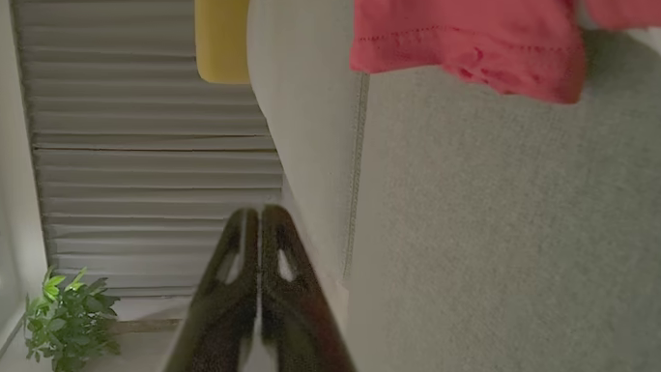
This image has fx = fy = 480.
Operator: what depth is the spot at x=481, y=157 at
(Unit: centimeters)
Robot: About 21.8 centimeters.
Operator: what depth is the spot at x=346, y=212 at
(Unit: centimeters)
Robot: About 63.5 centimeters.
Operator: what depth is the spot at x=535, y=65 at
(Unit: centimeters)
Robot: About 15.3 centimeters.
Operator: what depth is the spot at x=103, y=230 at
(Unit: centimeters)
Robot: About 384.0 centimeters.
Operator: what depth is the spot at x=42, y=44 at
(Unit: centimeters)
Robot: About 325.4 centimeters.
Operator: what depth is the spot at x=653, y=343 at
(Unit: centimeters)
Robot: About 14.3 centimeters.
